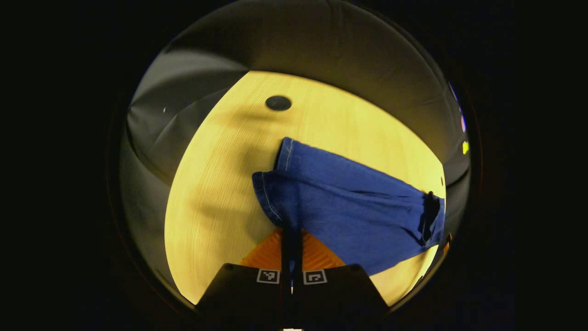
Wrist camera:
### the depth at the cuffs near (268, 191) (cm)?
17.8 centimetres

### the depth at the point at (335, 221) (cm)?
17.3 centimetres

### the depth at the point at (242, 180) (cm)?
18.0 centimetres

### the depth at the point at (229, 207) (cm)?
16.4 centimetres

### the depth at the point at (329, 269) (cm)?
7.0 centimetres

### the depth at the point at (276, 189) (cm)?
18.0 centimetres

